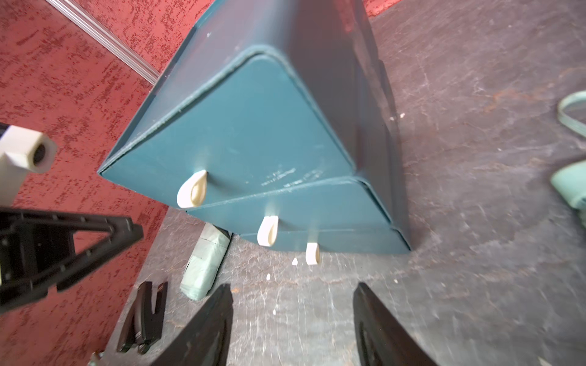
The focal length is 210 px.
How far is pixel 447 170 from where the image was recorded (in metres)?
0.221

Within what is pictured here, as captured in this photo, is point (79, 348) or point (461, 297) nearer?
point (461, 297)

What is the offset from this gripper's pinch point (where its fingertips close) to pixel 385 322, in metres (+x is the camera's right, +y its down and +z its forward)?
(0.033, -0.004, -0.024)

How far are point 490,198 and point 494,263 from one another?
2.17 inches

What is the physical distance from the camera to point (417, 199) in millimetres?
226

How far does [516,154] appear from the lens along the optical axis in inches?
7.59

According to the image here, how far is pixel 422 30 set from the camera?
335 millimetres

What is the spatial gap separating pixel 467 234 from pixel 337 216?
0.435 feet

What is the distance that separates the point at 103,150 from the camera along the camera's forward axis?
57.7cm

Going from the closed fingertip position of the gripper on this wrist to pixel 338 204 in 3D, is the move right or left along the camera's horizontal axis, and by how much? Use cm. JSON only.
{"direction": "right", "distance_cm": 3.3}

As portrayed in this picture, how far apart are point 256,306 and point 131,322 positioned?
0.922 ft

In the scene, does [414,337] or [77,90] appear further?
[77,90]

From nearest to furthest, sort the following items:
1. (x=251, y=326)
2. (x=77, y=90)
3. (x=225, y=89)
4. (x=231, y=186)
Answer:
(x=225, y=89) → (x=231, y=186) → (x=251, y=326) → (x=77, y=90)

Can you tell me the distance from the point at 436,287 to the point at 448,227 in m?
0.054

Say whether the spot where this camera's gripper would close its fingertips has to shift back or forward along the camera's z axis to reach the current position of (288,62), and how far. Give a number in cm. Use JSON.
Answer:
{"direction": "back", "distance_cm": 2.7}

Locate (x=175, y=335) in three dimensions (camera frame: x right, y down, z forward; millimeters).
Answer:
(-200, 255, 360)

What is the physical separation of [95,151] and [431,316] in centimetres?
78.2

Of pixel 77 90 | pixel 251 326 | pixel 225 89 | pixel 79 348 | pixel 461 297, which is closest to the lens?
pixel 225 89

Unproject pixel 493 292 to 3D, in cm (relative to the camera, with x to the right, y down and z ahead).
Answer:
(16.2, 8.4, 16.3)

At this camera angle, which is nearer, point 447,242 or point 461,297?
point 461,297

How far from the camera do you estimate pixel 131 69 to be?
0.662 m

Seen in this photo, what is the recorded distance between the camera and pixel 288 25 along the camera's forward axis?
0.246ft

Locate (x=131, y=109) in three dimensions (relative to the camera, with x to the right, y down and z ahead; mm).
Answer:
(-498, -204, 646)

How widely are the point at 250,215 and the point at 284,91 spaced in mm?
135

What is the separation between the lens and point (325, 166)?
10.7 cm

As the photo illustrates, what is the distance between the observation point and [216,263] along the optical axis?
356 millimetres

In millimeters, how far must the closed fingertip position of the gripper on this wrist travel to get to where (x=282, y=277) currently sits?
203
